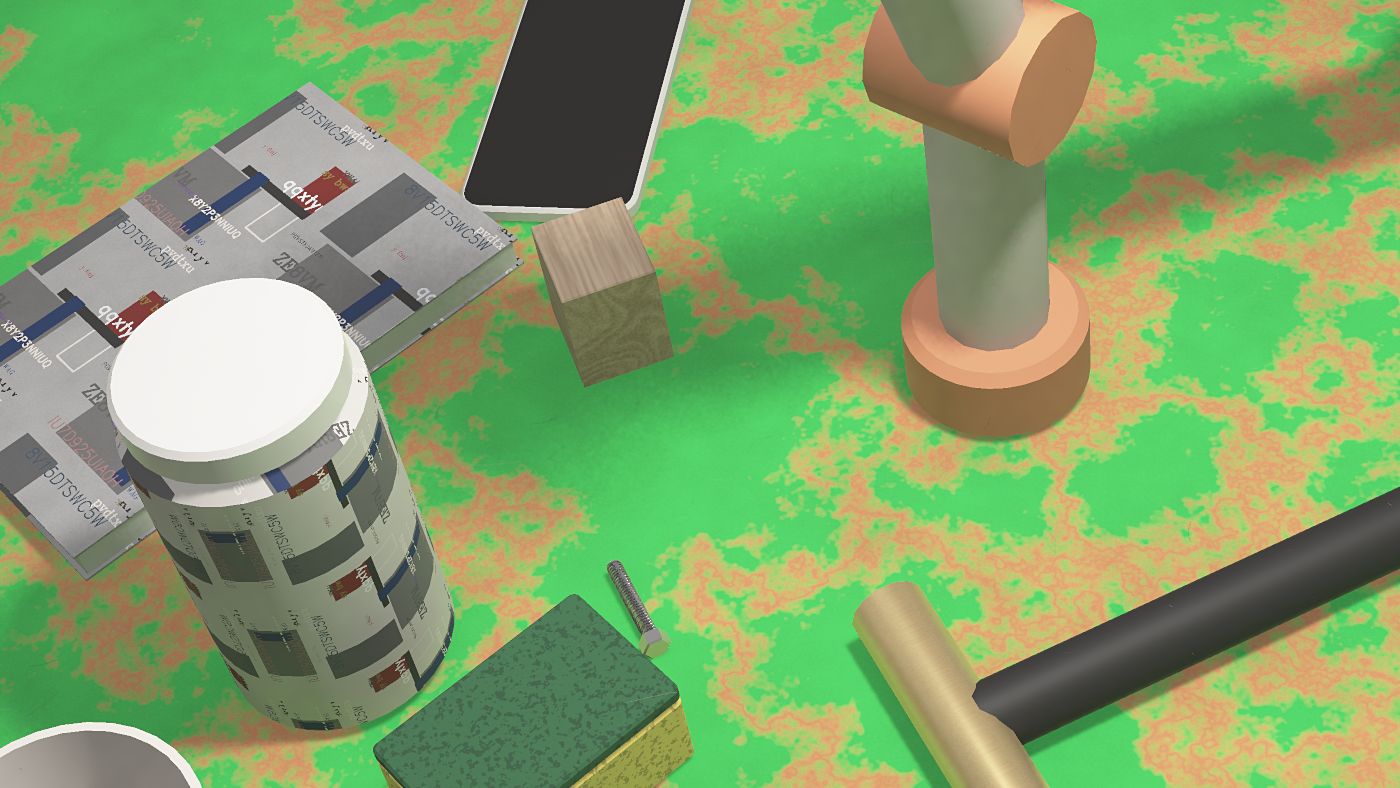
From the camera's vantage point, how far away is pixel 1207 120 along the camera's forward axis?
37.31 inches

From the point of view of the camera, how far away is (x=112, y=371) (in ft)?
2.381

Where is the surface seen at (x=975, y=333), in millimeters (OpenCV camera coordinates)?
(98, -22, 833)

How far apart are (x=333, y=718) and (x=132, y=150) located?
1.106 feet

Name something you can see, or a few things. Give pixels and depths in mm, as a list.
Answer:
- jar [282,501]: 714 mm
- block [603,291]: 865 mm

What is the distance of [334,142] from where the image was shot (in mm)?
989

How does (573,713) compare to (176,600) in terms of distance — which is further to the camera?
(176,600)

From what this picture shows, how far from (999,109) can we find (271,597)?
0.277 meters

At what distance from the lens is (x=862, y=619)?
788mm

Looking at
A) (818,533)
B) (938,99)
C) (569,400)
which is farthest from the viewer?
(569,400)

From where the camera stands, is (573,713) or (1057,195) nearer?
(573,713)

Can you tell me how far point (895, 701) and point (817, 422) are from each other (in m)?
0.127

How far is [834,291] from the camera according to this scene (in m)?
0.915

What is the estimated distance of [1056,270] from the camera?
2.817ft

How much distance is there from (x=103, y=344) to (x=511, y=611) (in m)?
0.217

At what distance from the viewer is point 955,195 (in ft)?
2.569

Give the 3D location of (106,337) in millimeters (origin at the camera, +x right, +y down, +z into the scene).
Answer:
(-236, -22, 932)

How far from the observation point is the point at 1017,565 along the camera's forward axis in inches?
32.22
